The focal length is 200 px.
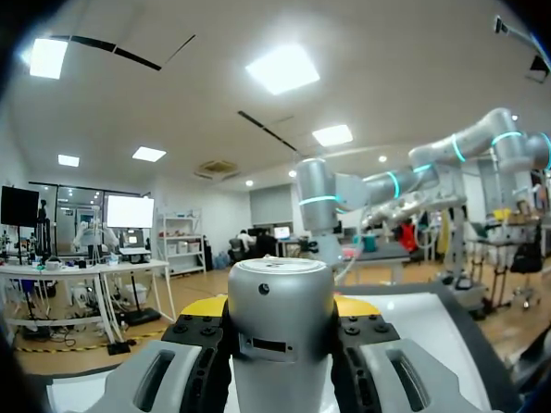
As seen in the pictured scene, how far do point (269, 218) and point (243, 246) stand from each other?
1.130 m

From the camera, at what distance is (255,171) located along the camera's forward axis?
16.145 ft

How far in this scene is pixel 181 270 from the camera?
4.178m

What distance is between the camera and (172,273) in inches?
154.97

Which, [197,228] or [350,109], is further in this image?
[197,228]

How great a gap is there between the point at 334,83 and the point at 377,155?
2.474m

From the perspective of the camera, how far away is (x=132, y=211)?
6.066 ft

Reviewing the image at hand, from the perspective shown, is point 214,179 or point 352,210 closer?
point 352,210

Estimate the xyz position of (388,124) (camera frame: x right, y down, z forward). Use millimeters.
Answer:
(1880, -1405, 2703)

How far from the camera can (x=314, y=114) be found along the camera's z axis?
261.4cm

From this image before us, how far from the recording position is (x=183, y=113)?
7.450ft

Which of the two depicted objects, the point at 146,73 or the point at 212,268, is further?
the point at 212,268

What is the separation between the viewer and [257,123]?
2.781 metres

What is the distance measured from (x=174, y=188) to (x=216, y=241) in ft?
6.208

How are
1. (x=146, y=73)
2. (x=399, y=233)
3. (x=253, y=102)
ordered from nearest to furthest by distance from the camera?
1. (x=146, y=73)
2. (x=253, y=102)
3. (x=399, y=233)

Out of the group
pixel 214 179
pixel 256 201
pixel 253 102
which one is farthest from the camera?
pixel 256 201

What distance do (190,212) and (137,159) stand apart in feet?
6.944

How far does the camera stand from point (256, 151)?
12.528 ft

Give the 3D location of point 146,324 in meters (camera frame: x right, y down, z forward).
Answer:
(-1.503, 1.330, 1.586)

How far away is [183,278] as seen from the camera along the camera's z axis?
157.56 inches

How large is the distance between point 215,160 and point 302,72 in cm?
286.5

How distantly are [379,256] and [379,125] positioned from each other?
2405 mm

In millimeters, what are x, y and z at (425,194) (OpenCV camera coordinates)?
(1192, -104, 1232)
